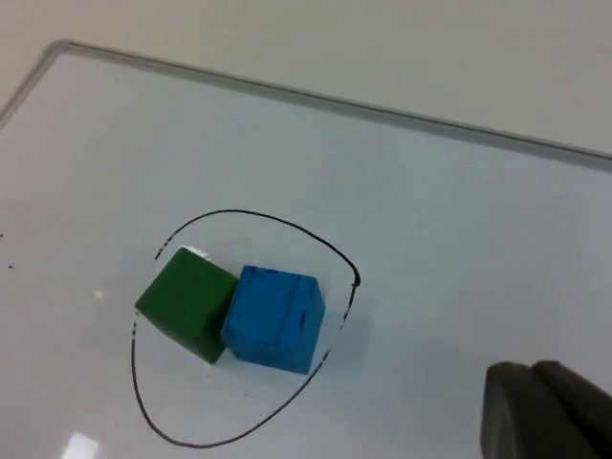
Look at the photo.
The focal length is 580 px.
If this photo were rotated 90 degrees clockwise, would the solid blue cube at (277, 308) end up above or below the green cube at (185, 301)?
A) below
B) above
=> A
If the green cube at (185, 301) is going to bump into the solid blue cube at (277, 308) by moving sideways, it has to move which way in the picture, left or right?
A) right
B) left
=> A
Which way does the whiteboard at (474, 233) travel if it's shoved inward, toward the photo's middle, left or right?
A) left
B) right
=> A
